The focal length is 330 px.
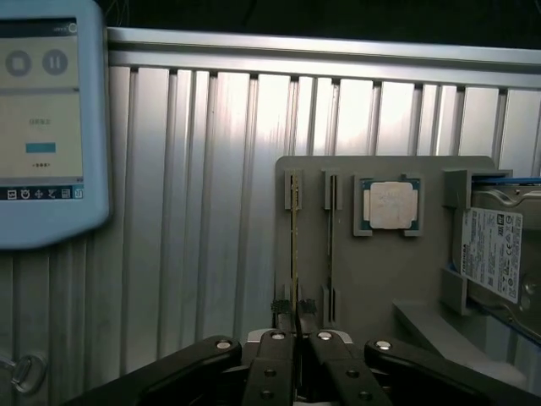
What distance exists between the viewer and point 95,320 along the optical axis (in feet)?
1.14

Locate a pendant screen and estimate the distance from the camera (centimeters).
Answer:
[42, 127], 30.6 centimeters

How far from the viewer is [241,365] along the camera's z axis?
0.10 metres

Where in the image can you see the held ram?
(292, 246)

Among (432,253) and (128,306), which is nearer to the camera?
(432,253)

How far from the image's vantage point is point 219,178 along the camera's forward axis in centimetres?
33.3

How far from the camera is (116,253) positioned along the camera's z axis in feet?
1.12

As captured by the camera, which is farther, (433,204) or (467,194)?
(433,204)

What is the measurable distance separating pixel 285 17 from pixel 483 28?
2.134 ft

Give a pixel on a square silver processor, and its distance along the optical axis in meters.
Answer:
(391, 206), 0.308 meters

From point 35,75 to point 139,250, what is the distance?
0.19 meters

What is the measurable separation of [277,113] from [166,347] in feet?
0.87

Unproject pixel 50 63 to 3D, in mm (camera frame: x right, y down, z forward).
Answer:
(-202, -132, 302)

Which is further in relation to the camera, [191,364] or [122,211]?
[122,211]

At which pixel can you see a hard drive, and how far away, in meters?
(494, 255), 0.249 meters

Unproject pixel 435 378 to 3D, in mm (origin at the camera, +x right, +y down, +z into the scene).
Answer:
(43, 44, 85)

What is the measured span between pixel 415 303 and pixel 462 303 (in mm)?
47

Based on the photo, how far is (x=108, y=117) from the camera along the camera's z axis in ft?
1.04

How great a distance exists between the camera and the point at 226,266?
1.107 feet

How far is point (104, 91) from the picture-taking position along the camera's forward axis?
0.31m

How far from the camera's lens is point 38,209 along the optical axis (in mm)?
307
